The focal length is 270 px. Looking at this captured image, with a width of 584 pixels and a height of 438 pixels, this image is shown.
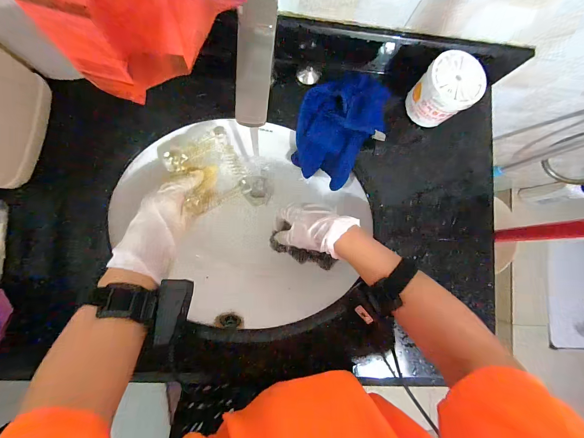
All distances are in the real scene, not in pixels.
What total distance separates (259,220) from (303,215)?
15.6cm

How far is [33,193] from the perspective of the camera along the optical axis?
0.375 m

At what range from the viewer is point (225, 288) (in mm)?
469

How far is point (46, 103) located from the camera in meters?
0.368

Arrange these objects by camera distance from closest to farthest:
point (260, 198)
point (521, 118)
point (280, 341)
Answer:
point (280, 341), point (260, 198), point (521, 118)

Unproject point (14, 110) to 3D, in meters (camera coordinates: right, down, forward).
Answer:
(-0.335, -0.130, 0.326)

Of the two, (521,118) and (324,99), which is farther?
(521,118)

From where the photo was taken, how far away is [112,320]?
27.9 centimetres

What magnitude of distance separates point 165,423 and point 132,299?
0.311 m

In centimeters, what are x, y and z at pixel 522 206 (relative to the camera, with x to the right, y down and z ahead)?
(99.9, -5.2, 117.3)

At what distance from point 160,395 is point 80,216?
331mm

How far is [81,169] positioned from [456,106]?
55.1 cm

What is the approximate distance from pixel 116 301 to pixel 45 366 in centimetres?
7.1

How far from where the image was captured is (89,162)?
16.46 inches

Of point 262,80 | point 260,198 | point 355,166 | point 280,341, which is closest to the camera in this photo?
point 262,80

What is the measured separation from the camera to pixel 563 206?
1049 mm

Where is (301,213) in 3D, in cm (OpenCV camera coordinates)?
(1.4, -0.8, 39.8)

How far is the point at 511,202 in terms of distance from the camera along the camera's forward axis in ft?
3.974

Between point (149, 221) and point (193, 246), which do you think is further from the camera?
point (193, 246)

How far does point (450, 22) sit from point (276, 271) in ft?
1.487

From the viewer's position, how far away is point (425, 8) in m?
0.338

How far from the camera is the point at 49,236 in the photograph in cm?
39.2

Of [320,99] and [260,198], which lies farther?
[260,198]
